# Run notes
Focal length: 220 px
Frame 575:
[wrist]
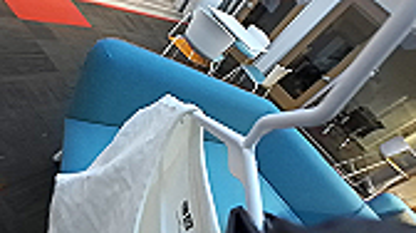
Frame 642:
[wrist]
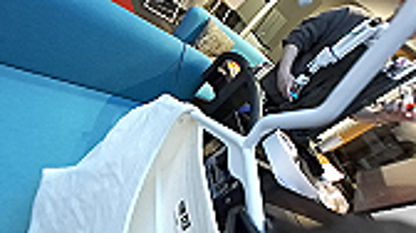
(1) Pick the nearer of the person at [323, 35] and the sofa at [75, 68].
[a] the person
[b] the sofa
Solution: [b] the sofa
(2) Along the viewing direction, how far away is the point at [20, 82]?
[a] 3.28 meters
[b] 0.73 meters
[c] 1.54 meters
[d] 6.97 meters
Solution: [b] 0.73 meters
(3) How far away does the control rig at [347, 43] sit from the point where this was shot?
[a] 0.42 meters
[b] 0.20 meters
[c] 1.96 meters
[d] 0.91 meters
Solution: [d] 0.91 meters
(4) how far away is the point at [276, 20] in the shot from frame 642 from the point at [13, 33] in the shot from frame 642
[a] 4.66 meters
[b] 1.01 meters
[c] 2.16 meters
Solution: [a] 4.66 meters
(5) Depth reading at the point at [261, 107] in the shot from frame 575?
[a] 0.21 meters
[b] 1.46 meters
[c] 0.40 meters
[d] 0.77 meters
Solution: [b] 1.46 meters
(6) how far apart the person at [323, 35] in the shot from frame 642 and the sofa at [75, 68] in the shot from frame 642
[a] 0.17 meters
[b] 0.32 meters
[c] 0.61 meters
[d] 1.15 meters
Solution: [d] 1.15 meters
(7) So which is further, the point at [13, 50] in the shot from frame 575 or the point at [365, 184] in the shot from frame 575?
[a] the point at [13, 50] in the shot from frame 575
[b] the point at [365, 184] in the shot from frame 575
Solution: [b] the point at [365, 184] in the shot from frame 575
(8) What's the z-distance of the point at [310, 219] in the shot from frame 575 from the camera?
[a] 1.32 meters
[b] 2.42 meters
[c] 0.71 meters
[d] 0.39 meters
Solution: [a] 1.32 meters
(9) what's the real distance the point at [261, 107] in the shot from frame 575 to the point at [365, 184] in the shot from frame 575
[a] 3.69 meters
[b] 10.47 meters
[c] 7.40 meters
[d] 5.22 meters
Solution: [a] 3.69 meters
